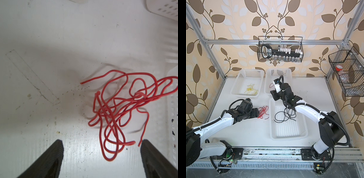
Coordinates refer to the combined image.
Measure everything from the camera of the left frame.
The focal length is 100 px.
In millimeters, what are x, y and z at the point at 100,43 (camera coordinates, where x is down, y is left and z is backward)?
(-72, -20, -167)

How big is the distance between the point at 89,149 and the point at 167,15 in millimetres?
272

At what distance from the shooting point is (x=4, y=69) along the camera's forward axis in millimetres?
146

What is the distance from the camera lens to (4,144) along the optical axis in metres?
0.144

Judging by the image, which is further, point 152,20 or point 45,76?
point 152,20

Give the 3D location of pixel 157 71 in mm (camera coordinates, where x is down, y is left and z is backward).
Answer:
(-33, -138, -184)

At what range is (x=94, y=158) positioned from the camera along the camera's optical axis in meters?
0.162

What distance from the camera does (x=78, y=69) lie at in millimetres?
161

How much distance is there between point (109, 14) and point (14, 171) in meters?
0.261

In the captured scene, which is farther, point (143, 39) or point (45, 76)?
point (143, 39)

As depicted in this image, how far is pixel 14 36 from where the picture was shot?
149 mm

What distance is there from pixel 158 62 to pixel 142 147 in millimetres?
170

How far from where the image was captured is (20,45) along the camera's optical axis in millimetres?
150

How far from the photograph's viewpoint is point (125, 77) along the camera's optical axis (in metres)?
0.173

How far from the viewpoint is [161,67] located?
0.609ft

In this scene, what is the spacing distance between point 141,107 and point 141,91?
0.093ft

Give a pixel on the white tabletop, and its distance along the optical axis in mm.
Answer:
(22,108), 148 mm
